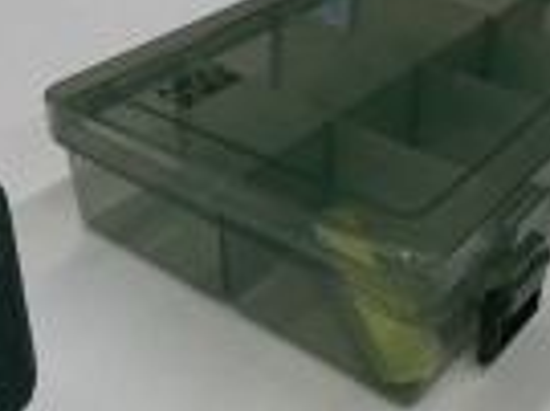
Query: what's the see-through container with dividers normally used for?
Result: It's normally used for storing and sorting small items in separate compartments.
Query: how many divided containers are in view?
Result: There is one divided container in view.
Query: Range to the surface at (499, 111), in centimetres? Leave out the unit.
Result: 28.0
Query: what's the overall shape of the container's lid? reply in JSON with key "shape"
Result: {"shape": "rectangular with rounded corners"}
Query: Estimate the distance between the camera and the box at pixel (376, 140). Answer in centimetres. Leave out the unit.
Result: 25.2
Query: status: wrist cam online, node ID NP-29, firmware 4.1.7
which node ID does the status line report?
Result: The status line reports node ID NP-29.
